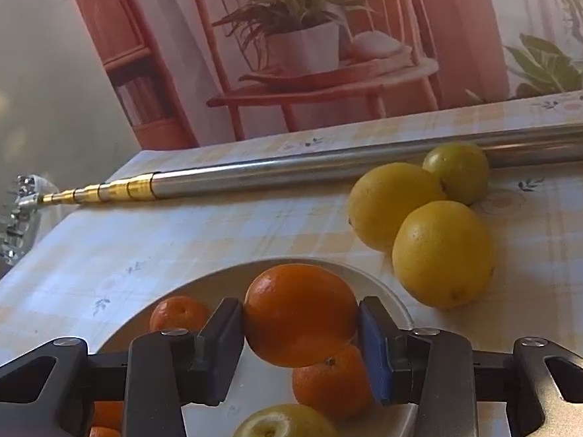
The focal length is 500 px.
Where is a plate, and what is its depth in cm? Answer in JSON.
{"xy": [259, 384], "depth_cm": 24.6}
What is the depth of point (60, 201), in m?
0.61
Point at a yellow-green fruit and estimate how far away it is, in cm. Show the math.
Pixel: (387, 193)
Edge pixels: (354, 232), (422, 168)
Apparent span = √((422 - 354)² + (232 - 168)²) = 93 px
Physical span ≈ 5.7 cm
Distance = focal length × physical span / apparent span = 500 × 5.7 / 93 = 30.6 cm
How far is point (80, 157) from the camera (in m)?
1.32
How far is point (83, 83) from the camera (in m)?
1.25
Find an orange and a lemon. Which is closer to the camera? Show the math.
Orange: at (299, 312), depth ≈ 13.9 cm
Lemon: at (461, 164), depth ≈ 31.3 cm
Comparison: 13.9 < 31.3
Closer: orange
